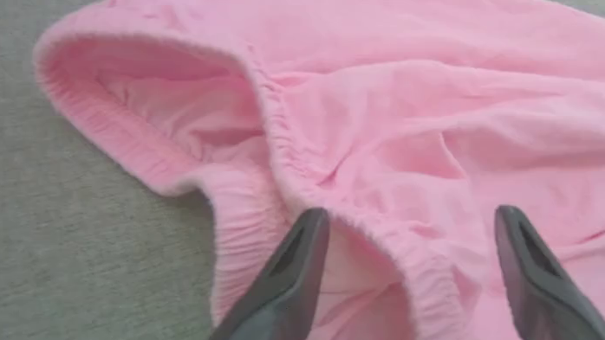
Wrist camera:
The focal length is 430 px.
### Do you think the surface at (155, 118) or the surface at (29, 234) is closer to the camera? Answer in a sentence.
Of the surface at (29, 234) and the surface at (155, 118), the one nearer the lens is the surface at (29, 234).

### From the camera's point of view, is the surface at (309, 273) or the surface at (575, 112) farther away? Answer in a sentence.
For the surface at (575, 112) versus the surface at (309, 273), the deeper object is the surface at (575, 112).

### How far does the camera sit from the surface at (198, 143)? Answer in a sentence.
The surface at (198, 143) appears at a camera distance of 6.5 inches.

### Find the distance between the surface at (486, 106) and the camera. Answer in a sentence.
The distance between the lens and the surface at (486, 106) is 6.4 inches.

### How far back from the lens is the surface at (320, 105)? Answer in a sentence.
The distance from the camera to the surface at (320, 105) is 6.1 inches.

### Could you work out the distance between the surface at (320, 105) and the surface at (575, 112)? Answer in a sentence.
The distance separating the surface at (320, 105) and the surface at (575, 112) is roughly 4.1 inches.

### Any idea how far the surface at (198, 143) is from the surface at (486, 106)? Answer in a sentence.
The Euclidean distance from the surface at (198, 143) to the surface at (486, 106) measures 4.4 inches.

